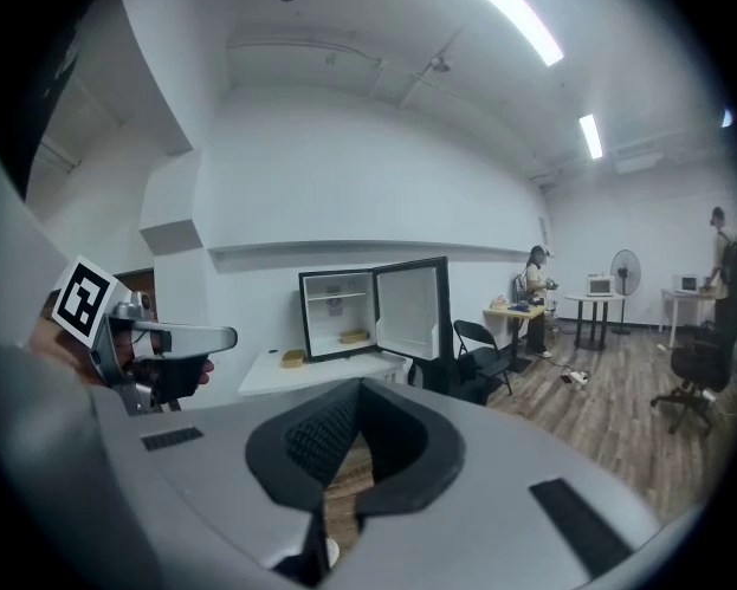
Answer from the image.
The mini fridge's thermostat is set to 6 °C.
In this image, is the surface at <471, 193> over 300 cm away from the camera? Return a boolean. False
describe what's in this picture A fisheye view over a grey and black gripper shows a white room with an open mini fridge on a white table, a second hand-held device with a square marker on the left, and people near tables, microwaves and a standing fan on the right.
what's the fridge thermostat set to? 6 °C
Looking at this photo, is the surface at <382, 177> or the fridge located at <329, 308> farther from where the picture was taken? The surface at <382, 177>
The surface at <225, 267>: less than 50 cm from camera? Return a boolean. False
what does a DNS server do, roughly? Translates domain names into IP addresses.
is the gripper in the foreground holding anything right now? No, the gripper in the foreground isn't holding anything.
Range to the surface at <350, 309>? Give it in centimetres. Approximately 118 cm
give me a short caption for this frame Wrist-camera view of an open mini fridge in a white room with a wood-look floor.
